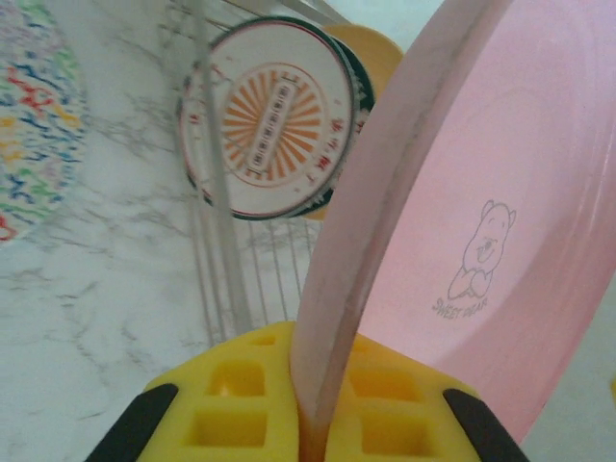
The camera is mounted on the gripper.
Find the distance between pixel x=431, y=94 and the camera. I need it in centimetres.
5.2 centimetres
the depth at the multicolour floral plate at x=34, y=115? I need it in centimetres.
27.6 centimetres
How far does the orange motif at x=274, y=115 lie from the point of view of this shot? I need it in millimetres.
341 millimetres
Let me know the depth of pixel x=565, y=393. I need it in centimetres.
57.2 centimetres
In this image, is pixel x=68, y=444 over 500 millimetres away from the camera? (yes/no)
no
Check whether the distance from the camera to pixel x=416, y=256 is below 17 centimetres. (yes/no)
yes
